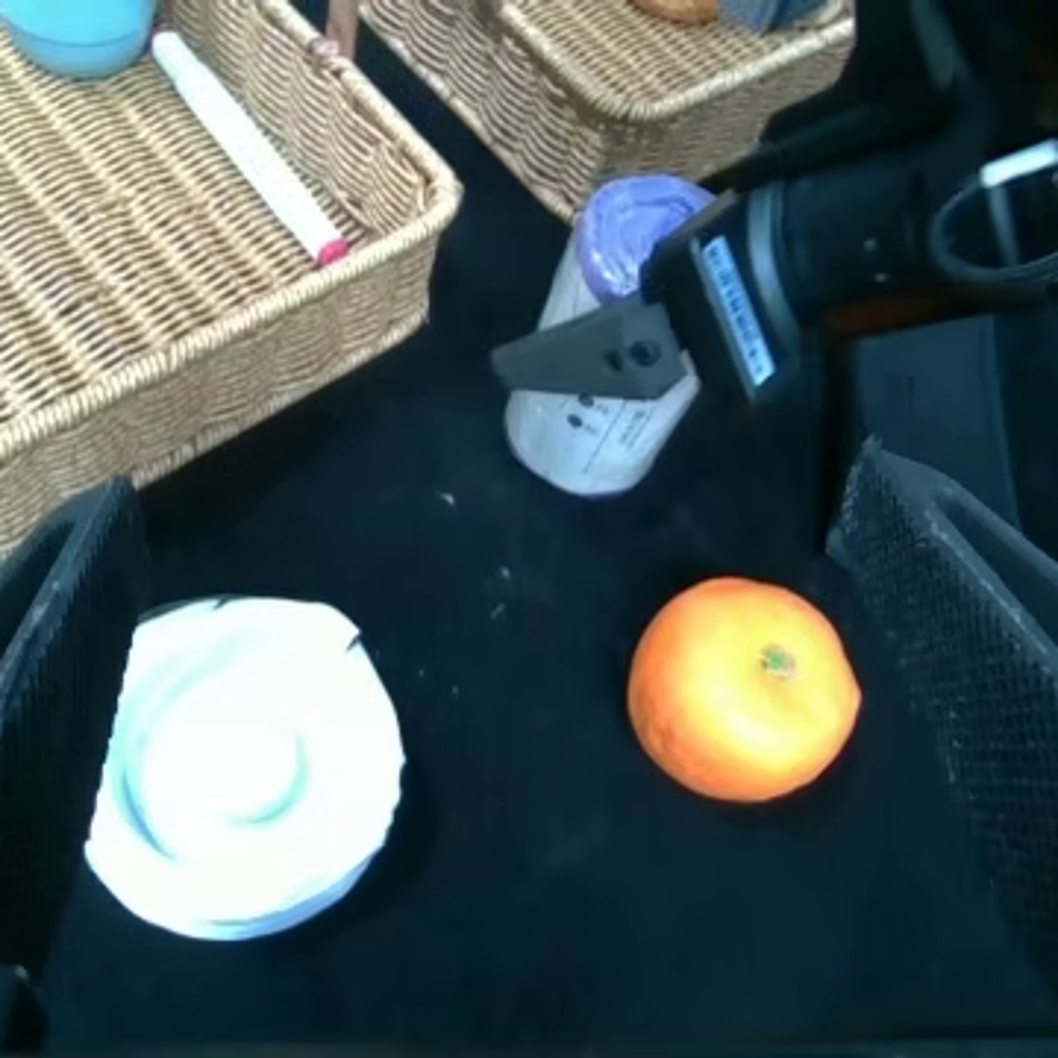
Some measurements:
Prompt: Which side of the image is free of the orange near (745, 689), left or right?
Response: left

Prompt: Cropping slivers off the image's upper edge, which object is lost sooner, the orange near (745, 689) or the purple cap near (642, 207)?
Response: the purple cap

